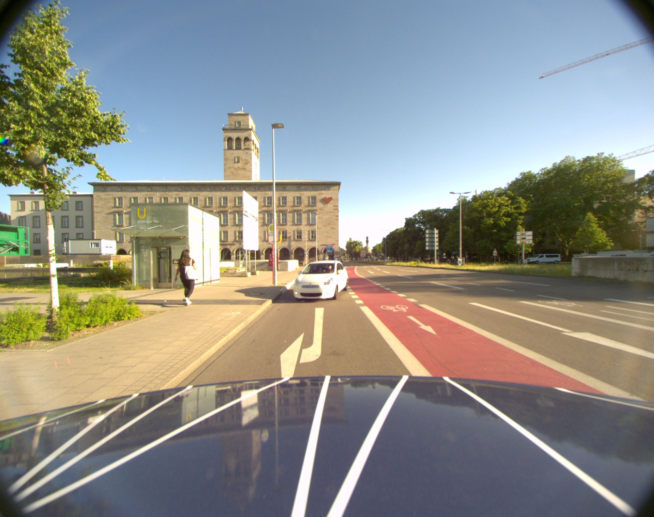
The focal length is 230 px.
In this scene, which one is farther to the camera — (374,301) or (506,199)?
(506,199)

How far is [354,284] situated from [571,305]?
925 centimetres

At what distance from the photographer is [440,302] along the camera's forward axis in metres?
8.25

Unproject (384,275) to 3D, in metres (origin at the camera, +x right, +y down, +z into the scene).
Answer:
(5.12, 1.26, 20.78)

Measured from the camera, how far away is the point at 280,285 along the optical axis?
13093 mm

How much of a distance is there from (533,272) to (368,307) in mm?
14790

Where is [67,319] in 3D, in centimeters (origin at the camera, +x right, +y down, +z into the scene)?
(-639, 144, 563)

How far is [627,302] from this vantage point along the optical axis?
286 inches

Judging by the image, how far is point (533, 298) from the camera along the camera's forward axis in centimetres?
845

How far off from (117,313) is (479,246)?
61.5m

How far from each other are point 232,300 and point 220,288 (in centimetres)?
404

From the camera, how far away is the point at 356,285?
1387 centimetres

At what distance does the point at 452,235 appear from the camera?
54.3m

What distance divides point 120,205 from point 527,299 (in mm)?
74952

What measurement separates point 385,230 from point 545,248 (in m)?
58.1

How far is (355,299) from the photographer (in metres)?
9.34

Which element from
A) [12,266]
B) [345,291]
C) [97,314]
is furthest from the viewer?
[12,266]

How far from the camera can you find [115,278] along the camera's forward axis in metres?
13.9

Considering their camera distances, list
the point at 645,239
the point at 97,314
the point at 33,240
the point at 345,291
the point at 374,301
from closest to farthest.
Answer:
the point at 97,314
the point at 374,301
the point at 345,291
the point at 645,239
the point at 33,240

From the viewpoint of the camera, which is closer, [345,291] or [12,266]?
[345,291]

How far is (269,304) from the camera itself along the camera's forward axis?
327 inches

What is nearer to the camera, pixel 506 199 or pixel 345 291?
pixel 345 291

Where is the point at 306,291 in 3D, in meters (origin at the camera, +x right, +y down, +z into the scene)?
(-0.78, 1.08, 8.18)
